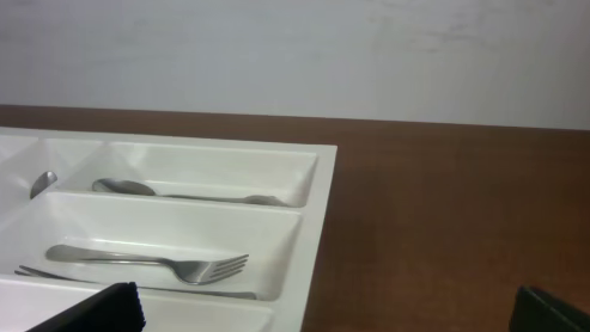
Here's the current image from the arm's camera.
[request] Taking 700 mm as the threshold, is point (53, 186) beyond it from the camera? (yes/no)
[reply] No
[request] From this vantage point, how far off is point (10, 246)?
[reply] 338 mm
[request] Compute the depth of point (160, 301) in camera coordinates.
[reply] 251 mm
